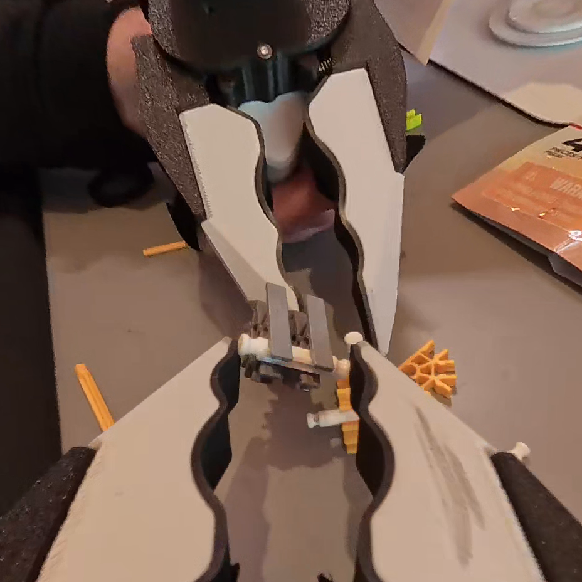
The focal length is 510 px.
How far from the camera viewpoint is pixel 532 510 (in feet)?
0.25

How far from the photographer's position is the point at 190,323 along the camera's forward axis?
26.4 centimetres

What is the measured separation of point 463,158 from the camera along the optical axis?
0.31 m

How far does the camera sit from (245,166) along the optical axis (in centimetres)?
19.0

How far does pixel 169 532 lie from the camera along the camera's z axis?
7.1 cm

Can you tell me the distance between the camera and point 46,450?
210mm

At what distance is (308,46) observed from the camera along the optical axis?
0.655ft

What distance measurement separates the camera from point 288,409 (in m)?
0.21
